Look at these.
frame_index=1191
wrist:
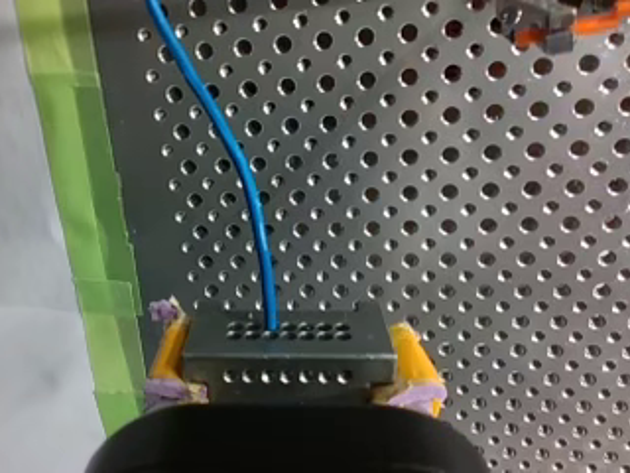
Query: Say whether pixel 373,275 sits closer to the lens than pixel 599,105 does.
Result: No
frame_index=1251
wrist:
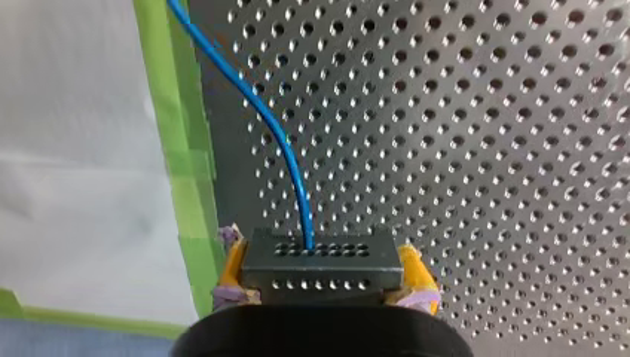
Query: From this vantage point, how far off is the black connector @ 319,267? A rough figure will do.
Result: 12 cm
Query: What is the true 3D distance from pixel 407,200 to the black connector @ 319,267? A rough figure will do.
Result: 24 cm
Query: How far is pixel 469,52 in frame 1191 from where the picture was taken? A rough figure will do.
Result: 28 cm
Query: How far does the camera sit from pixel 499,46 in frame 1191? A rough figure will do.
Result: 28 cm
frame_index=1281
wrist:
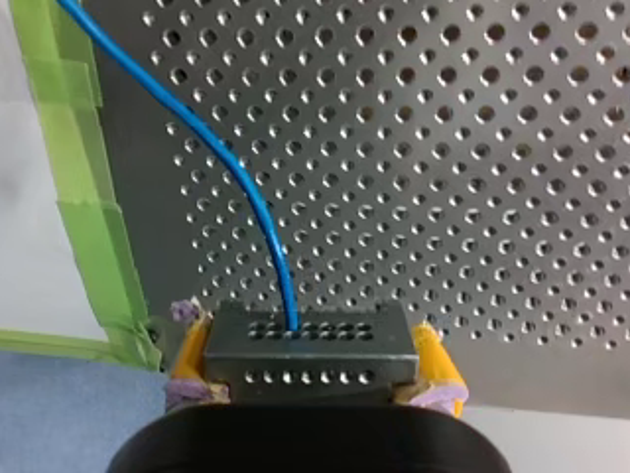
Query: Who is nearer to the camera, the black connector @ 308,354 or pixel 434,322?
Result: The black connector @ 308,354
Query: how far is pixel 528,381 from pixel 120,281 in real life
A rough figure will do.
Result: 29 cm
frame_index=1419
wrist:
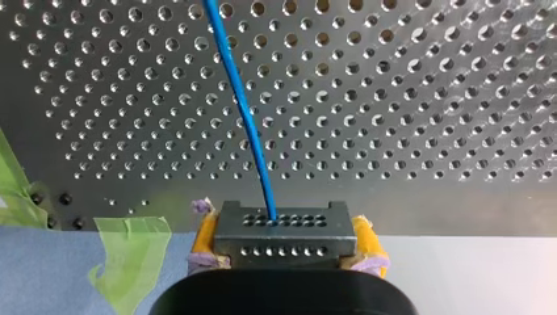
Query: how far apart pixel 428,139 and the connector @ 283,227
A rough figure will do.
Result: 21 cm
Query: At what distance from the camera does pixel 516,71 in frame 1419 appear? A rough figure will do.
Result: 26 cm
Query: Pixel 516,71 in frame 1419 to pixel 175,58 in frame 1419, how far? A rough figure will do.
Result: 23 cm
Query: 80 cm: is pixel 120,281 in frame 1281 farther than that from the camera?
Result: No
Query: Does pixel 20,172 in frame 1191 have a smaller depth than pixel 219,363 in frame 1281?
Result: No
